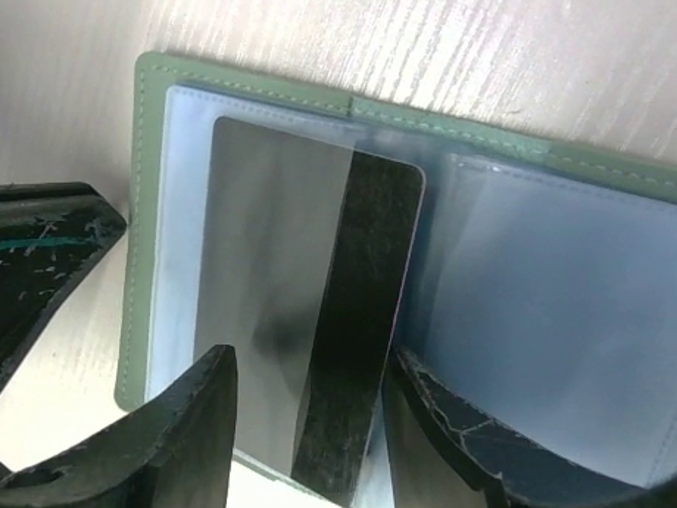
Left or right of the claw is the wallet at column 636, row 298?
right
